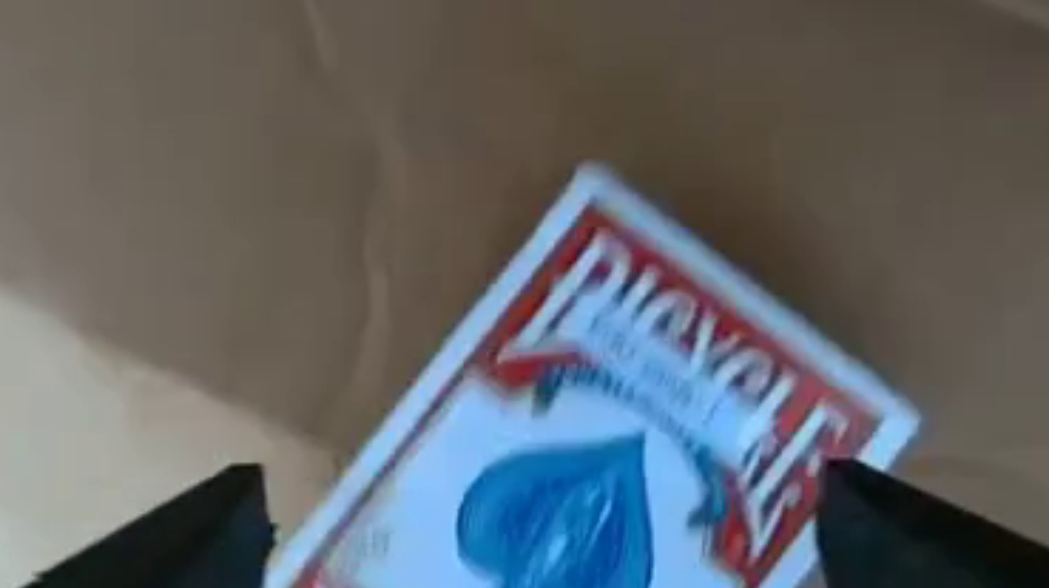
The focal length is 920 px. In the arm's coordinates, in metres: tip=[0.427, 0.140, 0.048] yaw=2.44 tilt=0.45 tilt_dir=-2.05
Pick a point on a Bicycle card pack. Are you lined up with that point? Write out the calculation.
Bicycle card pack: at (589, 509)
Where the gripper would land: (580, 489)
Gap right in the image ≈ 0.002 m
Gap up in the image ≈ -0.004 m
Image right, in the arm's axes = (cos(yaw), sin(yaw)) = (cos(2.44), sin(2.44)) = (-0.764, 0.645)
Image up, in the arm's axes = (-sin(yaw), cos(yaw)) = (-0.645, -0.764)
Move = gap right · image right + gap up · image up = 0.002 · (-0.764, 0.645) + (-0.004) · (-0.645, -0.764) = (0.001, 0.004) m
Target = tip + move = (0.427, 0.140) + (0.001, 0.004) = (0.428, 0.144) m
Distance to move = √(0.001² + 0.004²) = 0.004 m
Lined up (within 0.02 m)? 0.004 < 0.02, so yes
